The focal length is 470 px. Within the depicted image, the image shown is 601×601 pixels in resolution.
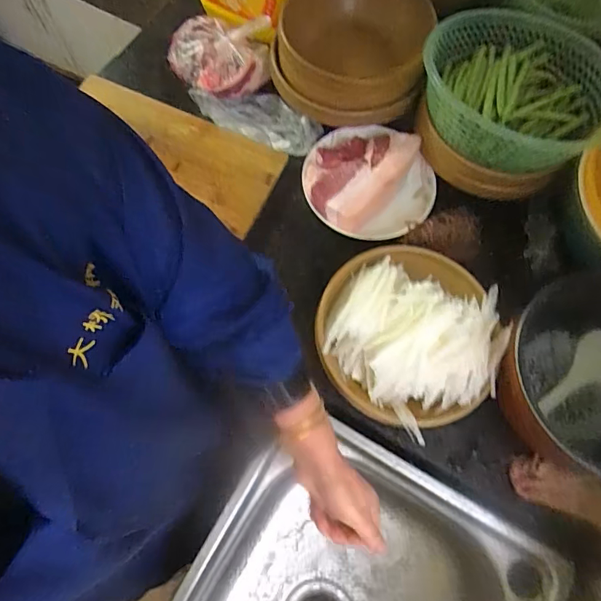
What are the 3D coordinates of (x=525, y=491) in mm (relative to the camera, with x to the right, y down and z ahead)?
(272, 232, 611)

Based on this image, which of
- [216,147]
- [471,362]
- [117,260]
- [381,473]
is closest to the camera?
[117,260]

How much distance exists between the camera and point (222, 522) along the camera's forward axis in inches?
22.99

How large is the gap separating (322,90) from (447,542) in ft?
2.16

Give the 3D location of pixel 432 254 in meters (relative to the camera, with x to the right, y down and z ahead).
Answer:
(0.173, -0.064, 0.639)

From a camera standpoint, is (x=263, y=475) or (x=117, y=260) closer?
(x=117, y=260)

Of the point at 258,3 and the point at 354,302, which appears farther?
the point at 258,3

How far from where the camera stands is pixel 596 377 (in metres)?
0.67

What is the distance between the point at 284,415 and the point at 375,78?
19.33 inches

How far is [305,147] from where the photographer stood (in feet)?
2.51

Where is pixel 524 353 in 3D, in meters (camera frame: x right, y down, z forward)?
(0.303, 0.070, 0.673)

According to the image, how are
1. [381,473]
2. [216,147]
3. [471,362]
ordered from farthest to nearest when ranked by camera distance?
1. [216,147]
2. [381,473]
3. [471,362]

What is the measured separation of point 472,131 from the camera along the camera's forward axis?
0.60 m

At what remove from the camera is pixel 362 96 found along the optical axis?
683 mm

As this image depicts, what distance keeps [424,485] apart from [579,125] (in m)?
0.54

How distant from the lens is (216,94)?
2.500 ft

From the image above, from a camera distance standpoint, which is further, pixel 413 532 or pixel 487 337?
pixel 413 532

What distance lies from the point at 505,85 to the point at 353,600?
790 mm

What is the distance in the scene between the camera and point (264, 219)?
74.8 cm

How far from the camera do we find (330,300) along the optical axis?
617 millimetres

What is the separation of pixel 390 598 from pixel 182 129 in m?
0.78

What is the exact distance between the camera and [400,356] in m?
0.58

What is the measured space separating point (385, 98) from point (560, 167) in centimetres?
25.4
